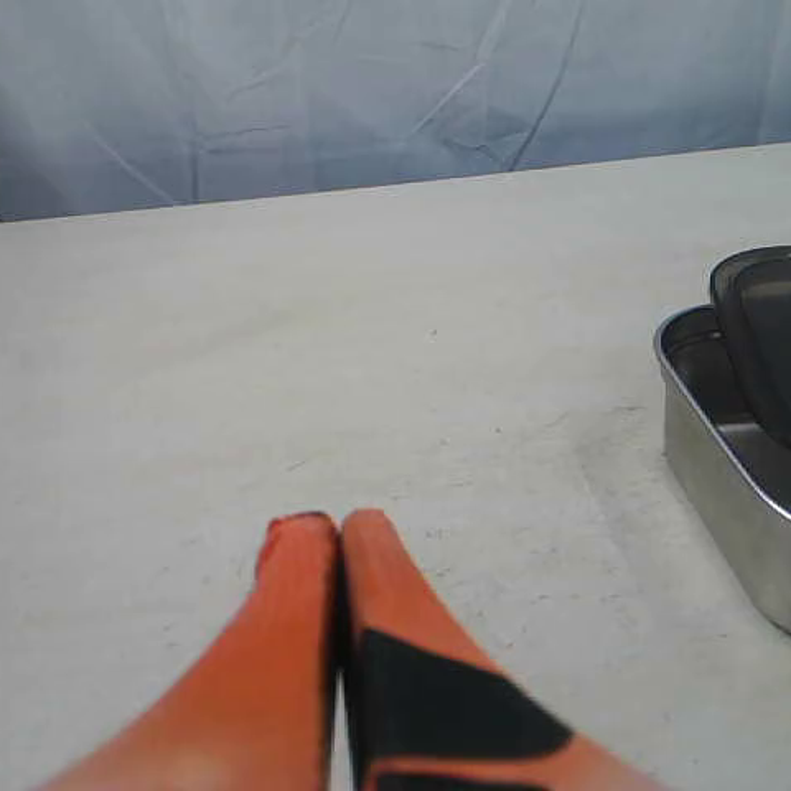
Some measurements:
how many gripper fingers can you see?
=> two fingers
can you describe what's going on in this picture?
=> an orange and black gripper with its two fingers together points out over a pale, scuffed surface. a metal container with a dark lid resting on it is partly in view on the right. a wrinkled grey-blue sheet hangs along the back.
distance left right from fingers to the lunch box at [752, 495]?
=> right by 13.9 cm
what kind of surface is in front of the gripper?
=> a pale, scuffed tabletop
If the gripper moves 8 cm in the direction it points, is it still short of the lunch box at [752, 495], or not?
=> yes
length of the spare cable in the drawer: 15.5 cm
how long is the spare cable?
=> the spare cable is 15.5 cm long.
